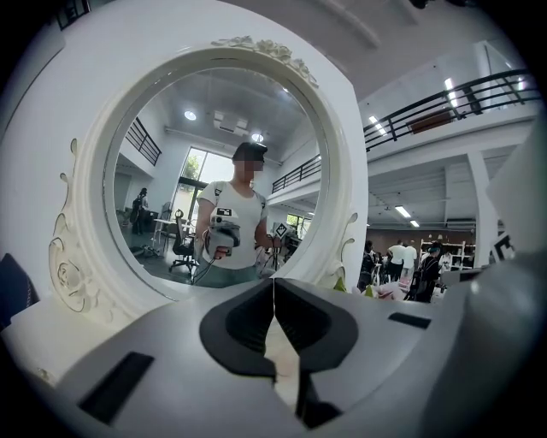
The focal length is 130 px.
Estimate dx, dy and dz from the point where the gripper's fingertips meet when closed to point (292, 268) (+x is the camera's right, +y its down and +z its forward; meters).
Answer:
(0.030, 0.044, 0.127)

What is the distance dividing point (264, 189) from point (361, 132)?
14.212 feet

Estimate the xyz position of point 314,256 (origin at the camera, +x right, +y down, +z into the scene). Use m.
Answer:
(0.078, 0.074, 0.233)

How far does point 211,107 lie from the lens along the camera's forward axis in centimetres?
286.4

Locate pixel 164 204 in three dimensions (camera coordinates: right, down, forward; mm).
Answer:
(-3333, -407, 3311)

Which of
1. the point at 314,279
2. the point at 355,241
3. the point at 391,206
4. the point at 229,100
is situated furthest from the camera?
the point at 391,206

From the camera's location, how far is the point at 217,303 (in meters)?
0.066

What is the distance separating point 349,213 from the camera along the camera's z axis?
0.883 feet

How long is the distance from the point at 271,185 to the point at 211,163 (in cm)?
227.6

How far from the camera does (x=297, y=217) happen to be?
385.3 cm

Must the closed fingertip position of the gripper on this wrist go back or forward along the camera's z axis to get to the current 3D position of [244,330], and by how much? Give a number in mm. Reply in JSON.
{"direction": "back", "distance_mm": 46}

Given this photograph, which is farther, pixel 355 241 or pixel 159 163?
pixel 159 163

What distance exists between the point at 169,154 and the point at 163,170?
1.878ft

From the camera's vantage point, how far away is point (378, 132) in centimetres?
209.3

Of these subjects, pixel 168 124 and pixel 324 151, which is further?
pixel 168 124

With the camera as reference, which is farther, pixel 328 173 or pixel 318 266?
pixel 328 173

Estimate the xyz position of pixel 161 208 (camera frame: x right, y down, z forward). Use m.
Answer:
(-3.399, -0.274, 3.271)

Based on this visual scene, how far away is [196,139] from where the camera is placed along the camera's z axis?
372.2 cm

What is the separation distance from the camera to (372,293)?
19.4cm

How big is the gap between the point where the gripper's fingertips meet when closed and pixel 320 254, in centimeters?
14.7

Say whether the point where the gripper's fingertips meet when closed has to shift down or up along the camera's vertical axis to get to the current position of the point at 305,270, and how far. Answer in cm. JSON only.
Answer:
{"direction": "down", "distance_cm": 4.3}

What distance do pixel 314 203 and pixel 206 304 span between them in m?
4.062

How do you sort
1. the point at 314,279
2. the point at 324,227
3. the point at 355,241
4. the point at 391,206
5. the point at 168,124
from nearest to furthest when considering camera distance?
the point at 314,279 → the point at 324,227 → the point at 355,241 → the point at 168,124 → the point at 391,206

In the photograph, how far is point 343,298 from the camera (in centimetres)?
6.6

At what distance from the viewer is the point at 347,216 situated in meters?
0.264

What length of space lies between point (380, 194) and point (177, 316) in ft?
15.341

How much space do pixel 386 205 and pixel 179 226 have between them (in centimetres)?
611.3
